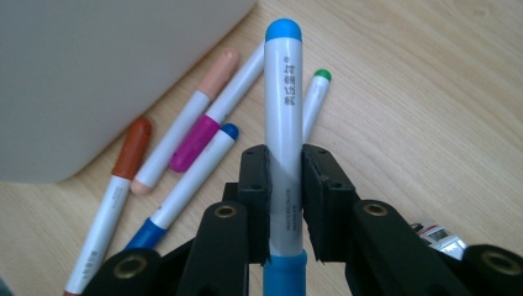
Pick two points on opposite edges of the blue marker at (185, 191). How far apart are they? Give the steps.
Actual size ~ 1.4 cm
Opposite edges: (176, 184), (192, 196)
Size in pixels = sqrt((192 - 176)**2 + (196 - 184)**2) = 20 px
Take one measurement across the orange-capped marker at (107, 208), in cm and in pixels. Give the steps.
Actual size ~ 1.4 cm
Opposite edges: (100, 205), (119, 213)
Size in pixels = sqrt((119 - 100)**2 + (213 - 205)**2) = 21 px
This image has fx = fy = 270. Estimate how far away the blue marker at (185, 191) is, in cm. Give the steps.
Distance from the camera = focal length * actual size / size in pixels = 270 * 1.4 / 20 = 18.9 cm
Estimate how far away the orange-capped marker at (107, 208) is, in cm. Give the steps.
Distance from the camera = focal length * actual size / size in pixels = 270 * 1.4 / 21 = 18.0 cm
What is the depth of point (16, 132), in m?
0.134
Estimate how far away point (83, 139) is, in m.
0.175
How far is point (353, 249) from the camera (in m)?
0.071
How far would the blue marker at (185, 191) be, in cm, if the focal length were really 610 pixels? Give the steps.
Distance from the camera = focal length * actual size / size in pixels = 610 * 1.4 / 20 = 42.7 cm
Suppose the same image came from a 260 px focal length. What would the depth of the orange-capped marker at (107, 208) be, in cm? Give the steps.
Distance from the camera = focal length * actual size / size in pixels = 260 * 1.4 / 21 = 17.3 cm
